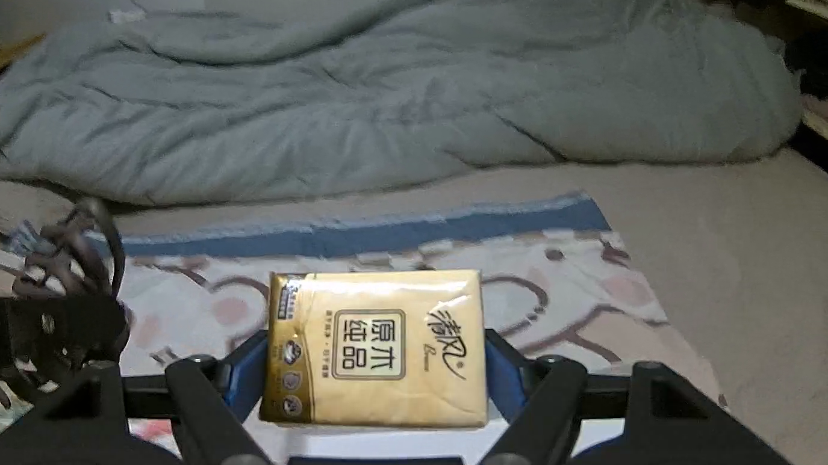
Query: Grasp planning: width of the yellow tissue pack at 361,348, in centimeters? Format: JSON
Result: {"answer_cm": 6.2}
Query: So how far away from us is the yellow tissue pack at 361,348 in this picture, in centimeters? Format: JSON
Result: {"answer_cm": 12.4}
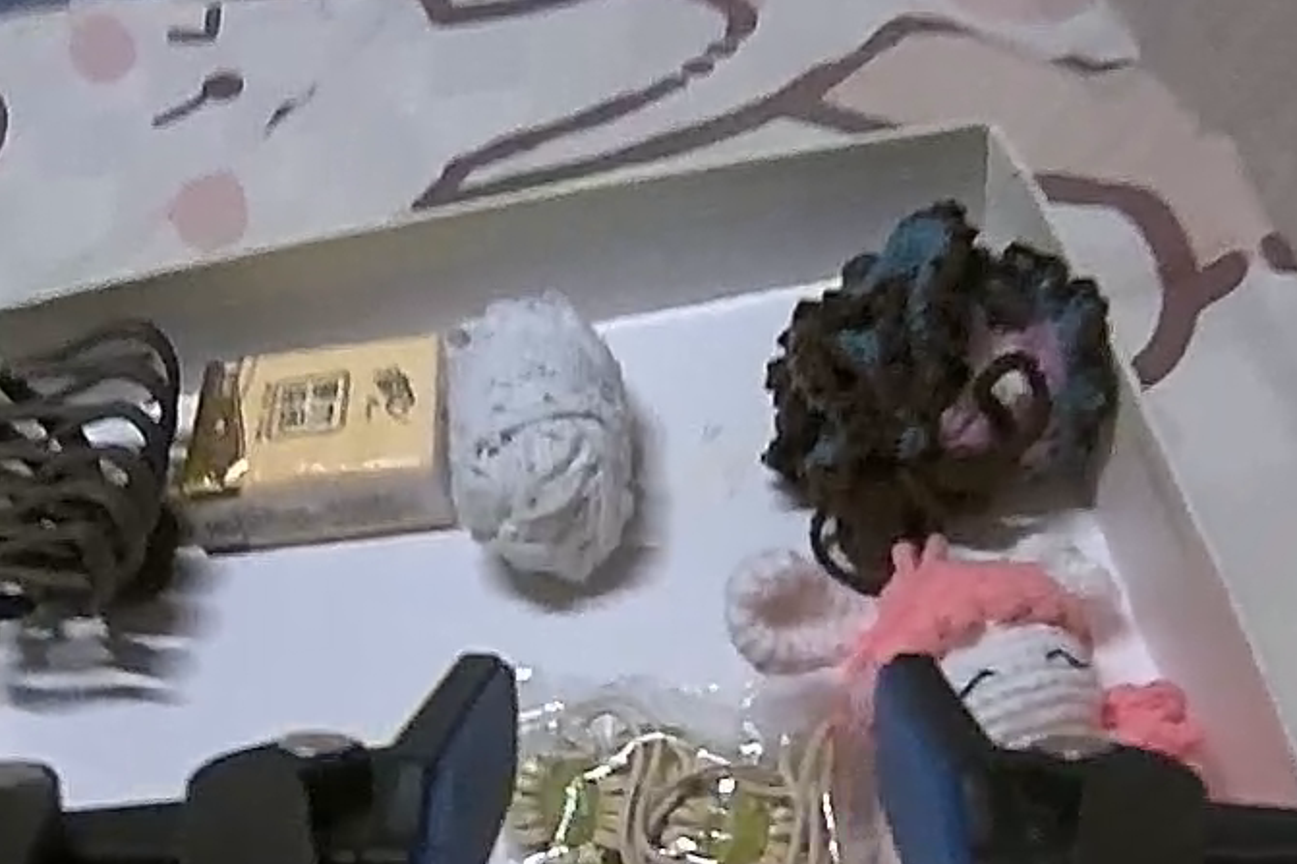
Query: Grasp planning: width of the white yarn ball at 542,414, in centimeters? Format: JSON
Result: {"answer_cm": 4.7}
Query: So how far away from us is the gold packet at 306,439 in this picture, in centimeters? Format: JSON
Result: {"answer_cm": 37.8}
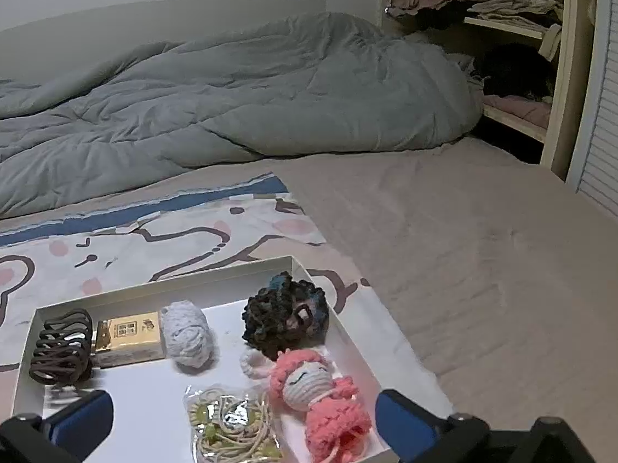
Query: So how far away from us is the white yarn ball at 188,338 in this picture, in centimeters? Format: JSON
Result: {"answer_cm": 39.5}
